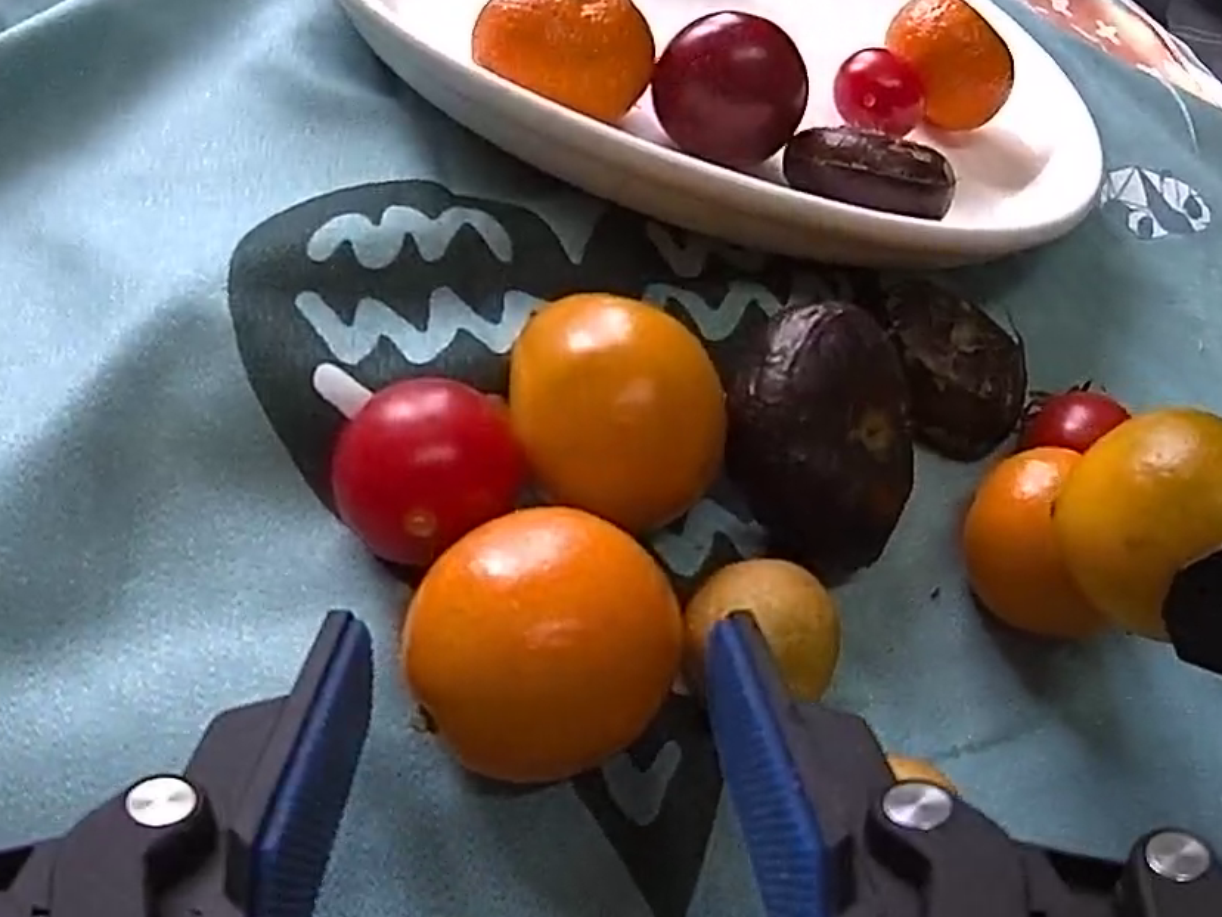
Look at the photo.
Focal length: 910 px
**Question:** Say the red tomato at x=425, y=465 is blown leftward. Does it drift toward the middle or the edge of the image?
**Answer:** The edge

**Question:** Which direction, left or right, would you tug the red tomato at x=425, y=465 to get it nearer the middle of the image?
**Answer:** Right

